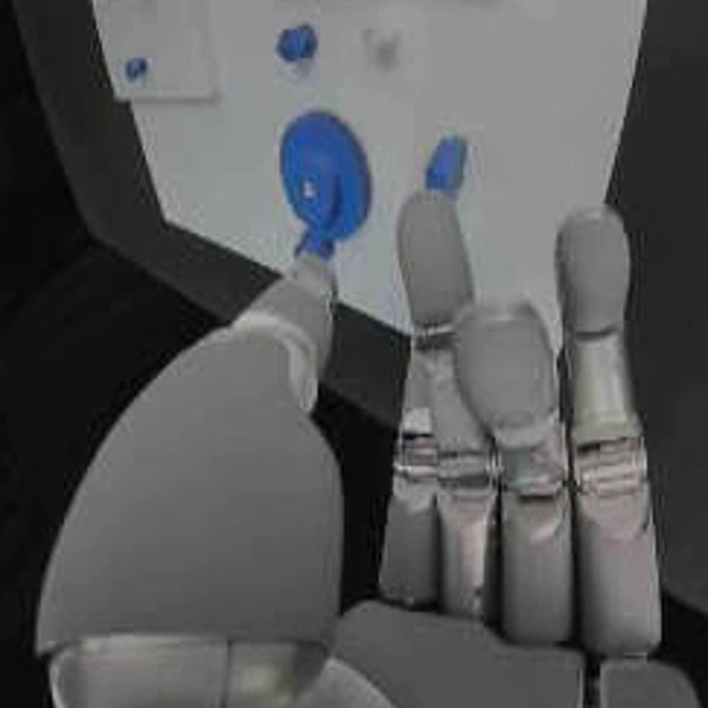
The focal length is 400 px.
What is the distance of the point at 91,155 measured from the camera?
449 millimetres

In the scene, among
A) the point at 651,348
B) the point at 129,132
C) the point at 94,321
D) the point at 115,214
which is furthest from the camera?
the point at 94,321

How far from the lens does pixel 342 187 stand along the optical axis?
0.710ft

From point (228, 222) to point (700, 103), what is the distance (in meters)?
0.319

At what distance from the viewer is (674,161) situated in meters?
0.125

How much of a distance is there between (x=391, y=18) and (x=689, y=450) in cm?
24.6

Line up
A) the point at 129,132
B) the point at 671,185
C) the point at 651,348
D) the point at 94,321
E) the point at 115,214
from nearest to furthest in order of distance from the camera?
the point at 671,185
the point at 651,348
the point at 129,132
the point at 115,214
the point at 94,321

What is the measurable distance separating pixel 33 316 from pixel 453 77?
132.4 cm

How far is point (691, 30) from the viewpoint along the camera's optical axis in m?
0.095

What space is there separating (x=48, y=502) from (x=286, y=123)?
83.2 centimetres

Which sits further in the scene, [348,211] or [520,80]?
[348,211]

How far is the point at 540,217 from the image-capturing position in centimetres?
17.3

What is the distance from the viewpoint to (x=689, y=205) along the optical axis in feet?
0.423

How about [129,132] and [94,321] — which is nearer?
[129,132]

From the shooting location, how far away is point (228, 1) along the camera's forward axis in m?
0.197

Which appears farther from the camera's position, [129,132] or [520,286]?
[129,132]

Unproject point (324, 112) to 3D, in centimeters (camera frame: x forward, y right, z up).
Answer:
(20.6, -1.7, 10.6)

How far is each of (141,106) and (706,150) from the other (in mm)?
394

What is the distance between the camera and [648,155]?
5.18 inches

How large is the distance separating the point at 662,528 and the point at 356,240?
26.7cm

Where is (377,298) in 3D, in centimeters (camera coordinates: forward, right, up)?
(26.0, 1.5, 2.9)

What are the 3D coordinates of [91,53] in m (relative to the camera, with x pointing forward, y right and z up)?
(0.322, -0.272, 0.249)

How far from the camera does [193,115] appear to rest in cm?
27.2
